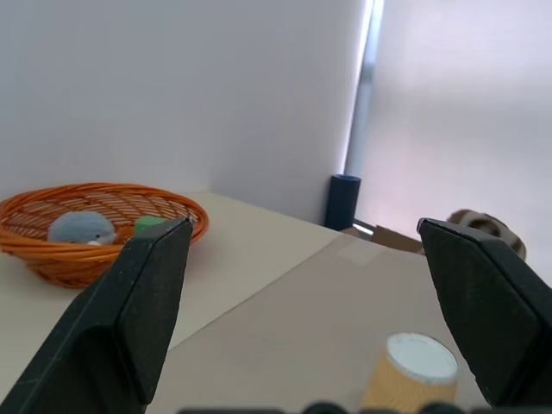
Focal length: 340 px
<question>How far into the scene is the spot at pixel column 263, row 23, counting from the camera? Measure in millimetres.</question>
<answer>About 865 mm.</answer>
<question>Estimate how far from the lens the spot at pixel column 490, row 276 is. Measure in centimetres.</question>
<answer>About 7.1 cm.</answer>
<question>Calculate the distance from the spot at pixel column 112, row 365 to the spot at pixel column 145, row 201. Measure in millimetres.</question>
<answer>About 553 mm.</answer>
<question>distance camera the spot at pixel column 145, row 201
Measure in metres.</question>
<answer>About 0.580 m.</answer>
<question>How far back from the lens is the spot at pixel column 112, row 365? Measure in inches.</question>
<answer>About 2.4 in.</answer>
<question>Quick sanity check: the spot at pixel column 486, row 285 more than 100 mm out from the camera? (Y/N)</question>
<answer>N.</answer>
